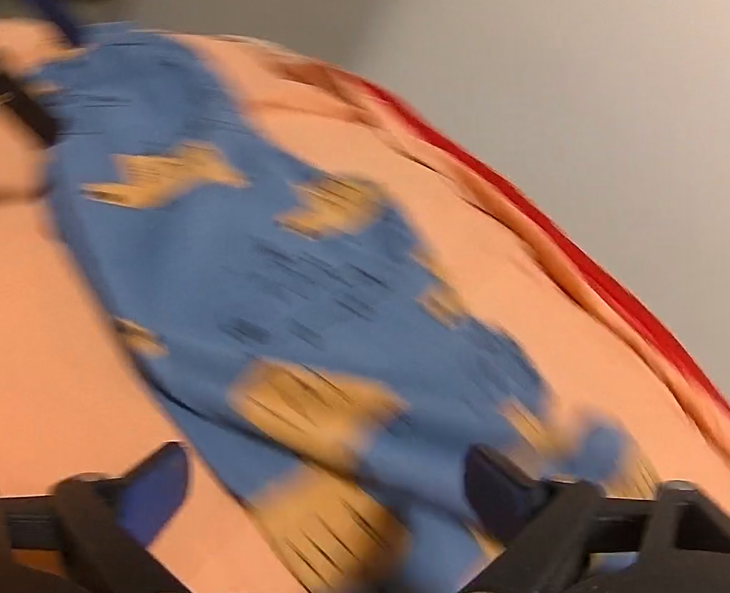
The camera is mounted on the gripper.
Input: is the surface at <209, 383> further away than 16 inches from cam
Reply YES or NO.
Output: NO
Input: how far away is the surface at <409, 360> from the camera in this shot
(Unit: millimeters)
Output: 249 millimeters
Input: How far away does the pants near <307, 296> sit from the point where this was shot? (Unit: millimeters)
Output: 254 millimeters
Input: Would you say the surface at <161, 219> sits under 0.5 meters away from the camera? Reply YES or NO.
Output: YES
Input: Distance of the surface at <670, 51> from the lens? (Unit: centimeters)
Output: 109 centimeters
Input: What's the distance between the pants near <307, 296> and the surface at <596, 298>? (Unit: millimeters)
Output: 308 millimeters
